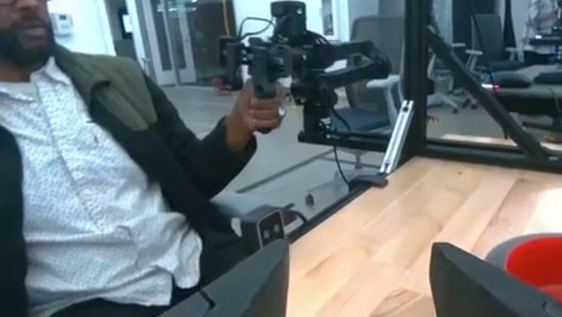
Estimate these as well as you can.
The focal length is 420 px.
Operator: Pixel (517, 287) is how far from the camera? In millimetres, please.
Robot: 72 millimetres
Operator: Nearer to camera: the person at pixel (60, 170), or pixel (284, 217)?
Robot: pixel (284, 217)
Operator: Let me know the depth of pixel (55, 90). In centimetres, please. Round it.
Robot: 72 centimetres
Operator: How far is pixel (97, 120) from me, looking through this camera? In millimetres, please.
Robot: 741 millimetres
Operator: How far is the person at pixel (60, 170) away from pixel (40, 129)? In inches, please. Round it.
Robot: 3 inches
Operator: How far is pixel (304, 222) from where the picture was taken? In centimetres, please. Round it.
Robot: 55 centimetres
